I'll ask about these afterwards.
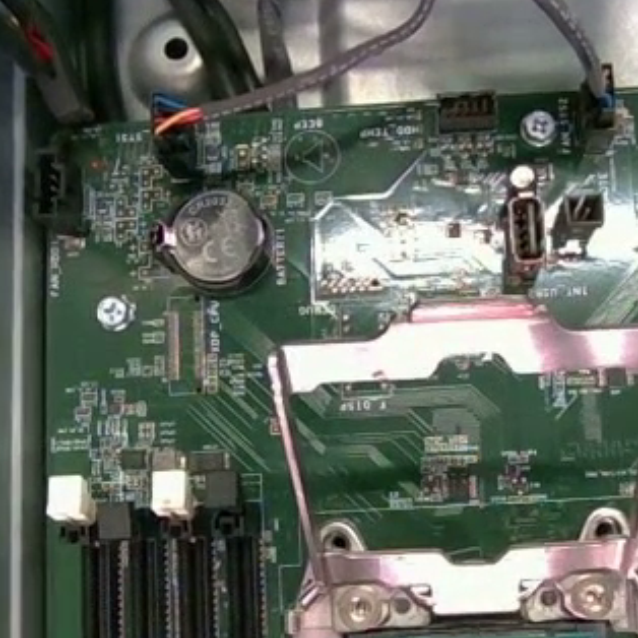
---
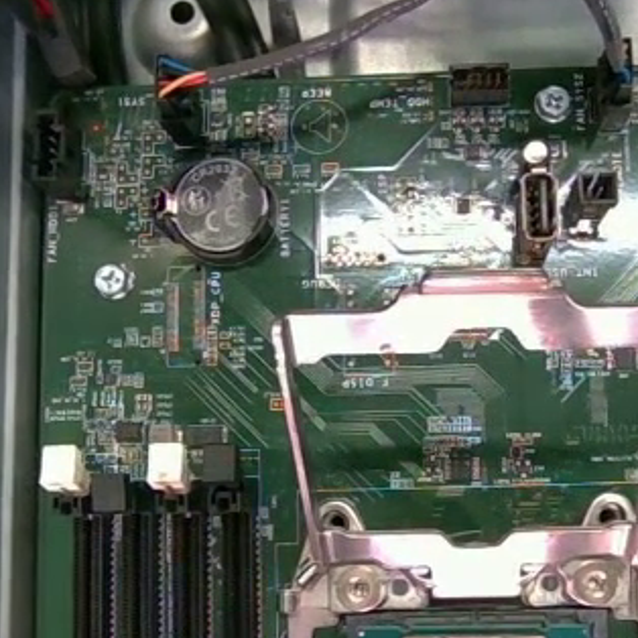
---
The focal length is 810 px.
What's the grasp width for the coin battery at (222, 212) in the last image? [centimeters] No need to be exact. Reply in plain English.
The coin battery at (222, 212) in the last image is roughly 2 cm across.

